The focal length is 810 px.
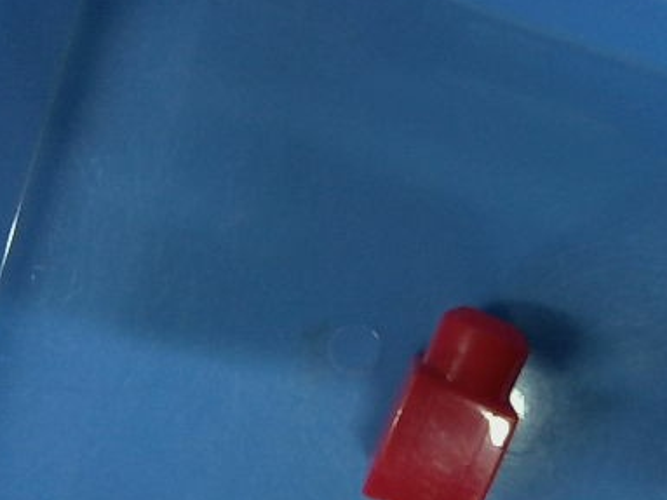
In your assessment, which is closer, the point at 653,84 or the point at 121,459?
the point at 653,84

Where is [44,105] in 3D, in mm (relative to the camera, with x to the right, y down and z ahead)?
(-86, -43, 246)

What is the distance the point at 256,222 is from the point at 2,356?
0.09m

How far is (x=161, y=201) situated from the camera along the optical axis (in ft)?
0.82

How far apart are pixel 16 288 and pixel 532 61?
171 mm

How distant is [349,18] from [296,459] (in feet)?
0.44

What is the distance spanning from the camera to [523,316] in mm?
242

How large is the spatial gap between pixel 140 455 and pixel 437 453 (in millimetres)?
97

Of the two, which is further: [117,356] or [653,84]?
[117,356]

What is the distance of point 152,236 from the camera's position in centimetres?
25.0

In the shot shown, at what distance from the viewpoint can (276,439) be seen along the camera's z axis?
0.824ft

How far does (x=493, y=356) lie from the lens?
21.9 centimetres

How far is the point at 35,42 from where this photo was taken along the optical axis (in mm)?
237

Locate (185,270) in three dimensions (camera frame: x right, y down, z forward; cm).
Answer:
(-4.5, 0.6, 25.0)

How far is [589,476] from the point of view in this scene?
24.3 centimetres

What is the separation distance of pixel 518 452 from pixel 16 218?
0.555ft

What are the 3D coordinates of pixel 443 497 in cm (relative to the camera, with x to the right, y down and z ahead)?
(3.0, 6.7, 21.8)

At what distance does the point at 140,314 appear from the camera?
25.2 centimetres

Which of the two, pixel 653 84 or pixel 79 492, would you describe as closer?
pixel 653 84

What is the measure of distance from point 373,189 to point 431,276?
0.104 feet

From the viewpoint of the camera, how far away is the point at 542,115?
237mm
